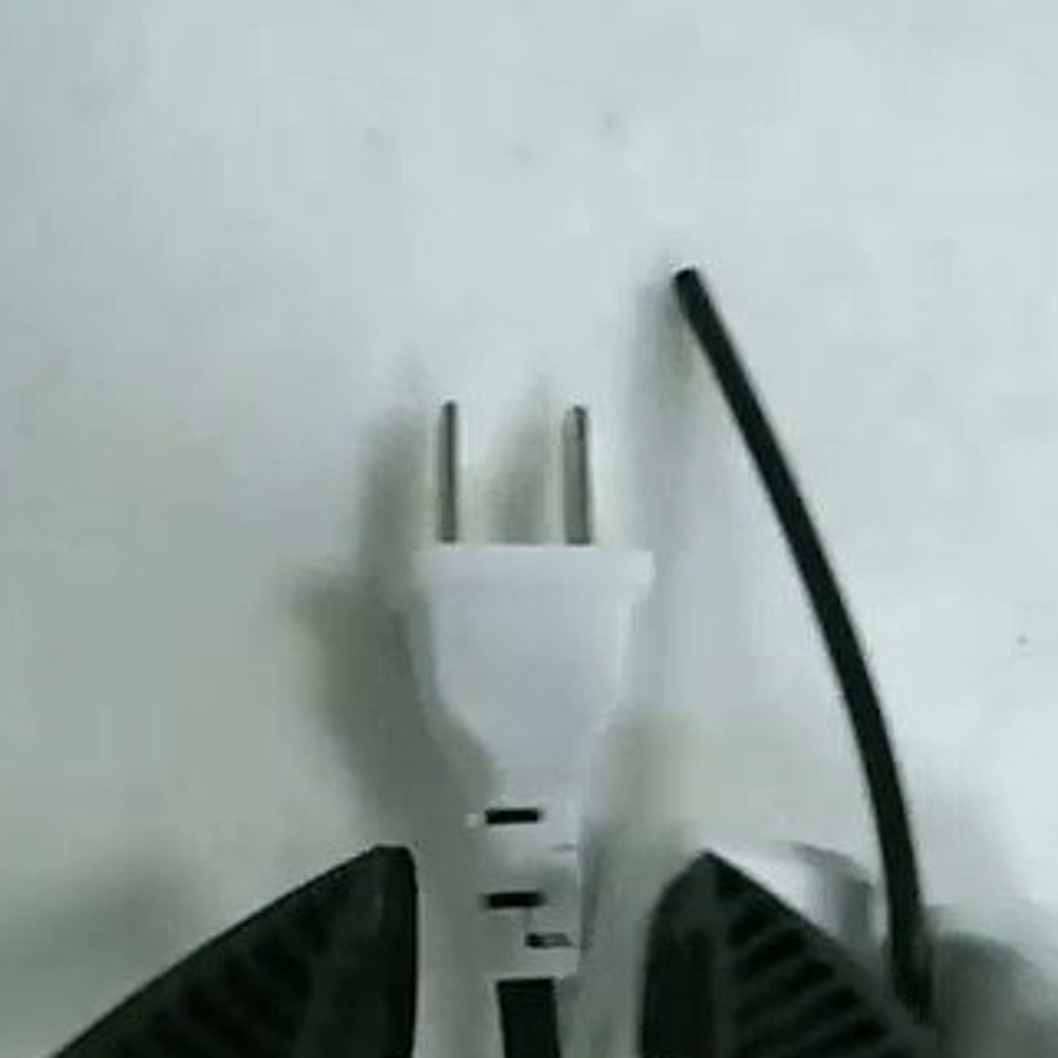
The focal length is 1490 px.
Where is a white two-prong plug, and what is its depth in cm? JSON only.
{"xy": [519, 624], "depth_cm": 13.7}
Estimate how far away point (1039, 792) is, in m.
0.149
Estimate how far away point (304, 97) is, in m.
0.139
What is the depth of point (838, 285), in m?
0.146
